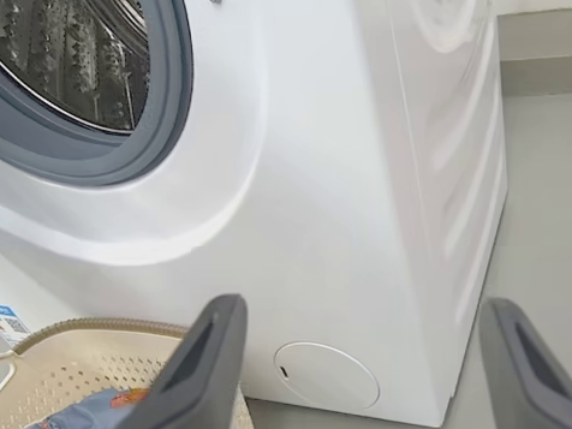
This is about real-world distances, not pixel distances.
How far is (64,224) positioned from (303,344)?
0.265 meters

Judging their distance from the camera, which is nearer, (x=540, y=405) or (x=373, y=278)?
(x=540, y=405)

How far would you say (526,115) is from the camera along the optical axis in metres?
1.017

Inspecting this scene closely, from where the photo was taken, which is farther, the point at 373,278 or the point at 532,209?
the point at 532,209

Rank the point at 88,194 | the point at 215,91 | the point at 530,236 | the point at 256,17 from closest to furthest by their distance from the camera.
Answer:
the point at 256,17 → the point at 215,91 → the point at 88,194 → the point at 530,236

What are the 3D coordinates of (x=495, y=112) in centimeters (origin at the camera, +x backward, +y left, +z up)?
(-70.9, -25.9, 12.5)

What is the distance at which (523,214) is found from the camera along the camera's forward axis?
0.800m

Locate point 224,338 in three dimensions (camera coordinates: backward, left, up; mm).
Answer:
(-92, 9, -19)

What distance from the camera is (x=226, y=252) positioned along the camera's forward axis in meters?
0.509

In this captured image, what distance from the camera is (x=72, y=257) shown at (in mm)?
613

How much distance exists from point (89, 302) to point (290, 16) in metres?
0.426

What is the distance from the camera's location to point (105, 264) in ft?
1.960

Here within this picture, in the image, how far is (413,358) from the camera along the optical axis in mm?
495

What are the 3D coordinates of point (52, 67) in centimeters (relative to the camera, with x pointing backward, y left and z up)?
(-63.2, 23.6, 15.0)

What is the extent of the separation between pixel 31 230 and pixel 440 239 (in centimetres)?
40.5

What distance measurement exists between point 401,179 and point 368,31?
110 millimetres

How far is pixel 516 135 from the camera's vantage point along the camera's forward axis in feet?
3.194

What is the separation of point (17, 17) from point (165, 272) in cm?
32.1

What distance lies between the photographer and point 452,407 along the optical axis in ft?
1.920

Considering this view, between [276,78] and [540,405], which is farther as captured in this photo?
[276,78]

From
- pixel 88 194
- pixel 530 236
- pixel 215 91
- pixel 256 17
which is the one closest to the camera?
pixel 256 17

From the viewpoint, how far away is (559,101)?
1.032 metres

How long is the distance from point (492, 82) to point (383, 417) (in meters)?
0.400
